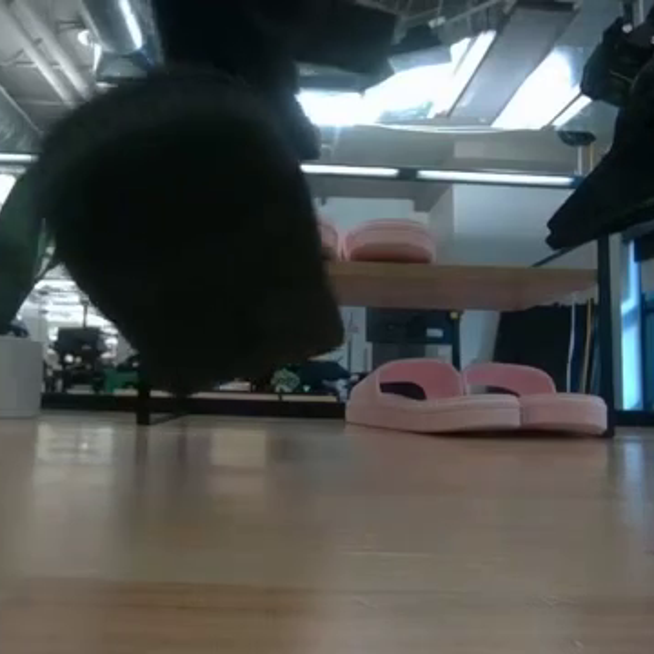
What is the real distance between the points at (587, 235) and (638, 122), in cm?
9.9
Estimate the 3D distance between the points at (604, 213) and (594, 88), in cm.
11.1
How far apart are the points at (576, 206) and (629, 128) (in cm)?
5.1
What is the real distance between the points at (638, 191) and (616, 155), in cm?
2.5
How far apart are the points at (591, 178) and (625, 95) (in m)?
0.084
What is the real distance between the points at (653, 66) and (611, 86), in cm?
9.9
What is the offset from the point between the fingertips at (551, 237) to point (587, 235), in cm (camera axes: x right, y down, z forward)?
3.2, -0.4, 1.5
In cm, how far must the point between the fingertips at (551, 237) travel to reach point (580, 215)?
3.7
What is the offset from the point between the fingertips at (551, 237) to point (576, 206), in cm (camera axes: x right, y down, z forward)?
0.0, -1.4, -3.5
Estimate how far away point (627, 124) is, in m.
0.343
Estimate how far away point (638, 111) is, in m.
0.408
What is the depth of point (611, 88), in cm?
40.0
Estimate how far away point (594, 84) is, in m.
0.408
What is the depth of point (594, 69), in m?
0.390
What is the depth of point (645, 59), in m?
0.358
